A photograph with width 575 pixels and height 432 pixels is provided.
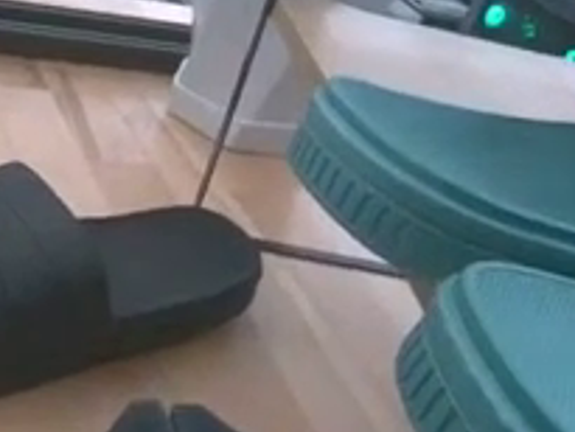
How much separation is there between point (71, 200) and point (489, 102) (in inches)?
9.41

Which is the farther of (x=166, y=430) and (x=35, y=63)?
(x=35, y=63)

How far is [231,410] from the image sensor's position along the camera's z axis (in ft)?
1.376

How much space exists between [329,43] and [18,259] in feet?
0.573

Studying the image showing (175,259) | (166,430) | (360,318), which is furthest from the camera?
(360,318)

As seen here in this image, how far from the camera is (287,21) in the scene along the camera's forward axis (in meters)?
0.459

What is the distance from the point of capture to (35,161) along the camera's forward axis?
56.4 cm

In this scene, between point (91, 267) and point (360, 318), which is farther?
point (360, 318)

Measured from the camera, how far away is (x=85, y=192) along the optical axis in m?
0.553

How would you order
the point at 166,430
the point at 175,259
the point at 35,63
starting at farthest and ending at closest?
1. the point at 35,63
2. the point at 175,259
3. the point at 166,430

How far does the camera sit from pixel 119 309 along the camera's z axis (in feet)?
1.350

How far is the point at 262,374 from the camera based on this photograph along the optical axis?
45.2 centimetres

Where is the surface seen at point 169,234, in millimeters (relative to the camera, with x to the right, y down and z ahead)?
(-63, 10, 484)

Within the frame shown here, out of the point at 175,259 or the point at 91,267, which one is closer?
the point at 91,267

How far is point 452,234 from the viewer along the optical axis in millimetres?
221

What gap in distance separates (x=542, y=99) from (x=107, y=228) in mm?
215

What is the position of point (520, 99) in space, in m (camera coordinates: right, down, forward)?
(0.101, -0.051, 0.455)

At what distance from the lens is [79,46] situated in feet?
2.404

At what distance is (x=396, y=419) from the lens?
1.507 ft

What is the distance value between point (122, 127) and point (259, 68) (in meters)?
0.103

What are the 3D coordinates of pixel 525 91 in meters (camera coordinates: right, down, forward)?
(0.106, -0.057, 0.468)

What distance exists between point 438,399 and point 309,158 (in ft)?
0.325

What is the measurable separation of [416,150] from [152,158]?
1.328 feet
